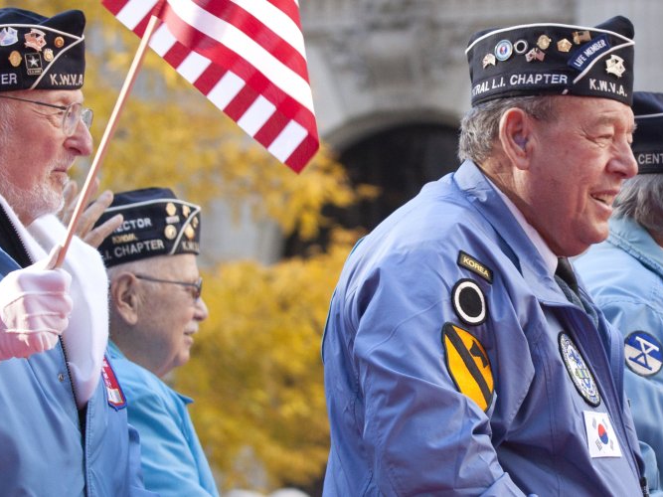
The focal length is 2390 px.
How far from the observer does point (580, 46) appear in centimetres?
530

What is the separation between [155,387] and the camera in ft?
21.8

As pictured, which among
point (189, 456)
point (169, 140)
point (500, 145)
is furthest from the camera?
point (169, 140)

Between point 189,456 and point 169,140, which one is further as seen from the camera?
point 169,140

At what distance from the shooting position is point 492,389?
4821mm

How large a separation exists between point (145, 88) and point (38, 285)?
49.4ft

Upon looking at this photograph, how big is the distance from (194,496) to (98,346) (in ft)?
3.69

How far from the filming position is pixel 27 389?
5018 mm

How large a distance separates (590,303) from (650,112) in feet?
4.92

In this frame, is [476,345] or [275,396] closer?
[476,345]

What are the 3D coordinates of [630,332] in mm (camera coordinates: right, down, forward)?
(761, 214, 6063)

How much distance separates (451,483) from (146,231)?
344cm

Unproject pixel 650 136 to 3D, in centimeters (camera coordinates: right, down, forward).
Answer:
(91, -32, 681)

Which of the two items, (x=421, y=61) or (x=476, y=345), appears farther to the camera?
(x=421, y=61)

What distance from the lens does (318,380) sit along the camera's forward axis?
17362mm

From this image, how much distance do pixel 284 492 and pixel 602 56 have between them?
32.5ft

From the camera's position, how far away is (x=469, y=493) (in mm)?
4602

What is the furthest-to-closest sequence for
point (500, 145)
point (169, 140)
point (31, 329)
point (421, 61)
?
point (421, 61) > point (169, 140) > point (500, 145) > point (31, 329)

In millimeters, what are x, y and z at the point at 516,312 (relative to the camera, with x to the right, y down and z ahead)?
(382, 133, 4942)

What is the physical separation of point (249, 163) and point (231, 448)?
233 centimetres

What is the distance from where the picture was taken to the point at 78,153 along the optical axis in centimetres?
532

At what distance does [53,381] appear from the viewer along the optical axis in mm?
5121

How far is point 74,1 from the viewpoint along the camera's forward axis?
16682 mm
